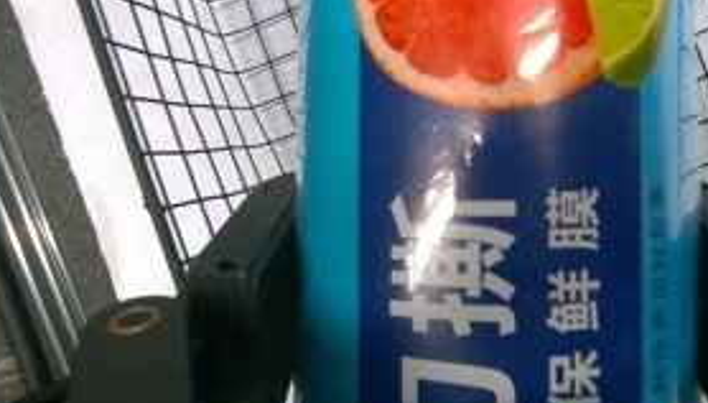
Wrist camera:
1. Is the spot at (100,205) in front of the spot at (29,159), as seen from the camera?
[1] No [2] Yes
2
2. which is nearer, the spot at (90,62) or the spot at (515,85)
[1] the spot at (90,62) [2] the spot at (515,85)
2
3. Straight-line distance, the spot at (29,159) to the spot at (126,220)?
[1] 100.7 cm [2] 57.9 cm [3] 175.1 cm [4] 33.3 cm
1
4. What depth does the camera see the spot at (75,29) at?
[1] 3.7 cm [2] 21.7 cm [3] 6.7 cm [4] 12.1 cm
2
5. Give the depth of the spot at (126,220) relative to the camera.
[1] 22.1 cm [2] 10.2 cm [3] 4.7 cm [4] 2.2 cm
1
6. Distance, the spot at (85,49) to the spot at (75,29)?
0.9 cm
